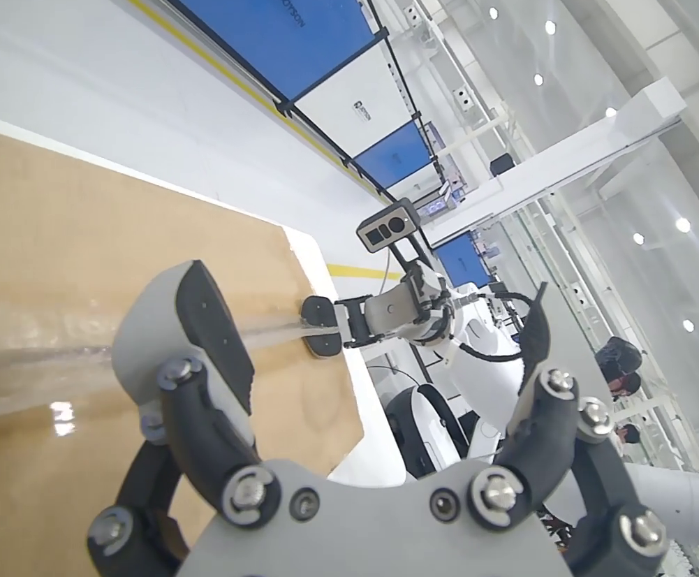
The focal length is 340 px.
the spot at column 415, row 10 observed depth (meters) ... 5.01
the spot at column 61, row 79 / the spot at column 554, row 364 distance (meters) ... 1.75
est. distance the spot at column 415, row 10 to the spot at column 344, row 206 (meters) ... 4.08
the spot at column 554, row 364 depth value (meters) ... 0.09
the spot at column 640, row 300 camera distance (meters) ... 5.39
